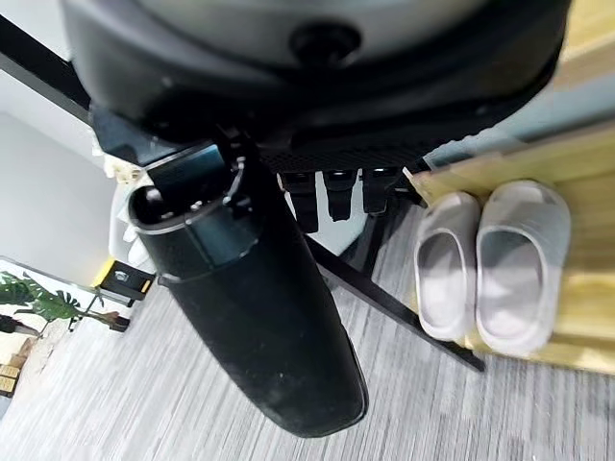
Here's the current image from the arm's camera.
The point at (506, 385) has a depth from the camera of 54.9 cm.
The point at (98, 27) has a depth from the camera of 4.2 cm.
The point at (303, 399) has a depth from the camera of 7.3 cm.
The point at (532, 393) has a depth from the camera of 51.9 cm.
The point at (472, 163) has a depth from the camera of 44.1 cm.
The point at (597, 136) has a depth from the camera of 33.4 cm.
